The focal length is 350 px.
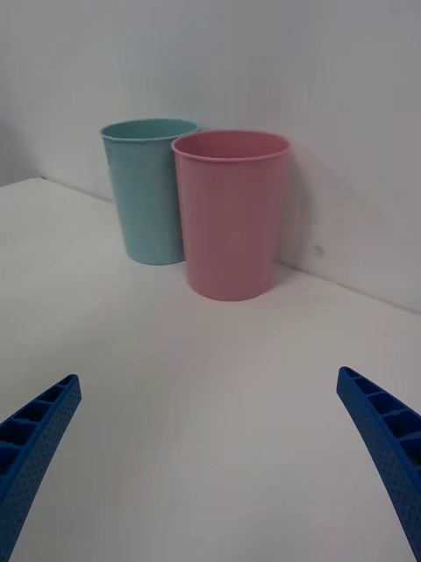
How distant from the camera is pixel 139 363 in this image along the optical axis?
443 millimetres

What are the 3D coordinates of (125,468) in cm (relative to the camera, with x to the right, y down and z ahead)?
(-7.9, 18.0, 33.4)

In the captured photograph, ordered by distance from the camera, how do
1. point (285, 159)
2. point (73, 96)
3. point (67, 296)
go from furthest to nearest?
point (73, 96) → point (67, 296) → point (285, 159)

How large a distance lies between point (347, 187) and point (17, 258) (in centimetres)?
60.1

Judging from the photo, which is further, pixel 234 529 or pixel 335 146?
pixel 335 146

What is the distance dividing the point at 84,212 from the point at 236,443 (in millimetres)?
677

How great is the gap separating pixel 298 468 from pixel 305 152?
42.1 centimetres

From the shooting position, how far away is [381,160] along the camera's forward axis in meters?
0.455

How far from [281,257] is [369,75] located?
30.5cm

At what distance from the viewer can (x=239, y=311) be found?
0.525 meters

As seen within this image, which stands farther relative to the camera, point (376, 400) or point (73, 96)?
point (73, 96)

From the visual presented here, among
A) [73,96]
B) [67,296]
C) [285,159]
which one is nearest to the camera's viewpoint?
[285,159]

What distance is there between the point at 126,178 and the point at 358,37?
0.356 meters

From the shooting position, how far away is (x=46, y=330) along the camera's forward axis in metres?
0.496

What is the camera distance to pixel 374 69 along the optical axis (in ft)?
1.355

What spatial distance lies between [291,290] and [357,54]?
0.330 m

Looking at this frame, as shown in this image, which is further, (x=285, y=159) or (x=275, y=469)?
(x=285, y=159)

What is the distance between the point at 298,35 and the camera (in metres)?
0.443

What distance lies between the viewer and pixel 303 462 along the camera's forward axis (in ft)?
1.100

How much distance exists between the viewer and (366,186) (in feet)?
1.585

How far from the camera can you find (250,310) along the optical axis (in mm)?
526

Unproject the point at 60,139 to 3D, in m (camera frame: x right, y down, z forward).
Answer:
(-0.379, -0.375, 0.888)

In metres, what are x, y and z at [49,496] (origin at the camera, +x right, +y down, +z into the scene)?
(-0.145, 0.196, 0.314)
